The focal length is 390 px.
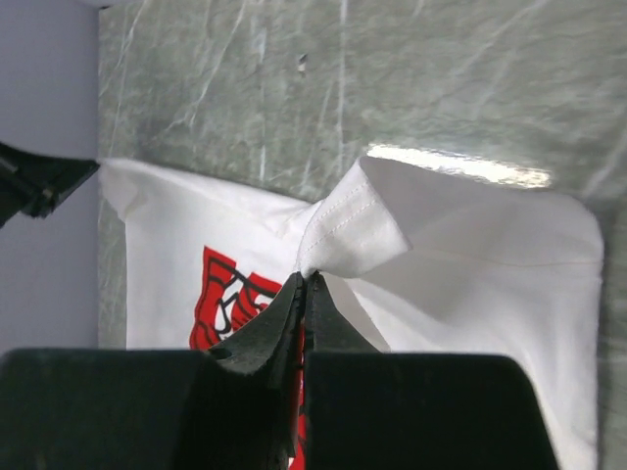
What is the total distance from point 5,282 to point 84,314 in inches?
6.19

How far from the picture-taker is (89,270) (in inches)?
30.58

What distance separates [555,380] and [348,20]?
11.21 inches

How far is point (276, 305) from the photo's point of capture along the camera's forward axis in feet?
0.35

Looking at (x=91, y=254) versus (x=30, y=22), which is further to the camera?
(x=91, y=254)

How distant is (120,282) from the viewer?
0.67 m

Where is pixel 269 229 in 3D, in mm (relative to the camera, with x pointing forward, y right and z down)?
(378, -50, -4)

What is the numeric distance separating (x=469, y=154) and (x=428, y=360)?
0.23 meters

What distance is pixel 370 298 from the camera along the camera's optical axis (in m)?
0.29

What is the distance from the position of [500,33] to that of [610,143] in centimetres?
8.9

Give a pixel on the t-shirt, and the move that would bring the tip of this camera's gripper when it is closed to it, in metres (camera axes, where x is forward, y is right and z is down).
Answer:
[355, 222], offset (-0.021, 0.017, -0.022)

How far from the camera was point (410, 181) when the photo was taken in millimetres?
262

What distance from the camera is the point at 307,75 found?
1.085 ft

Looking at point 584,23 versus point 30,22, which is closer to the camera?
point 584,23

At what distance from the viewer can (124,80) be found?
0.58 metres

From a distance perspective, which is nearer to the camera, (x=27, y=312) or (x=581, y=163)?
(x=581, y=163)

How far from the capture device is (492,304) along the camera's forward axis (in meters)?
0.24

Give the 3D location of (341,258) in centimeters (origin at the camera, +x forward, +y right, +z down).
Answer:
(13.6, 0.7, 0.9)
